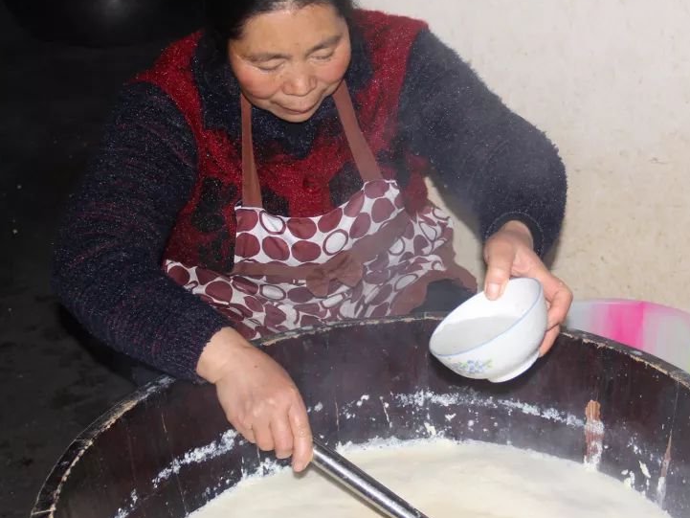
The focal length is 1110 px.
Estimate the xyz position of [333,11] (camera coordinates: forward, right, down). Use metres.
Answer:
(1.84, -0.02, -0.41)

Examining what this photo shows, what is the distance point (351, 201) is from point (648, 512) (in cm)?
82

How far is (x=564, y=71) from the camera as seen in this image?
275cm

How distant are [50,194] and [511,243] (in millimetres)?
2958

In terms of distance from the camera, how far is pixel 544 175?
6.87 feet

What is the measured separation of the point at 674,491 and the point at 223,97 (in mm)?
1054

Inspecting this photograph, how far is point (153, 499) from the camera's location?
6.05ft

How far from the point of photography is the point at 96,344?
341cm

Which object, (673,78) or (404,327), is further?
(673,78)

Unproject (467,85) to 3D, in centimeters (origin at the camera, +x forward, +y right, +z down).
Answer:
(219, 24, -34)

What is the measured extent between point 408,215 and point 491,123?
30 centimetres

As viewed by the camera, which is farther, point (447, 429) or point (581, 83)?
point (581, 83)

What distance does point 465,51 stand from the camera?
2795 millimetres

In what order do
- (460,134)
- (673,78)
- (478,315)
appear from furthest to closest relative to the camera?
(673,78) > (460,134) > (478,315)

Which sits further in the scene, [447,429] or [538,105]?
[538,105]

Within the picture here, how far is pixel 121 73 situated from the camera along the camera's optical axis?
5.40 m

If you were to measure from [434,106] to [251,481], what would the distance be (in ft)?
2.64

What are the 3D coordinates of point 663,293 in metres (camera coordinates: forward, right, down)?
(2.96, 0.86, 0.09)

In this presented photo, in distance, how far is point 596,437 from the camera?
1.95 meters

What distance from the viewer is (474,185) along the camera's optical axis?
85.6 inches

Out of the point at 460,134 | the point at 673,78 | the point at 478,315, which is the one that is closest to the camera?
the point at 478,315

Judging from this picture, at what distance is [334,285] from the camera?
2.31m

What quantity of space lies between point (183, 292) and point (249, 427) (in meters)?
0.29
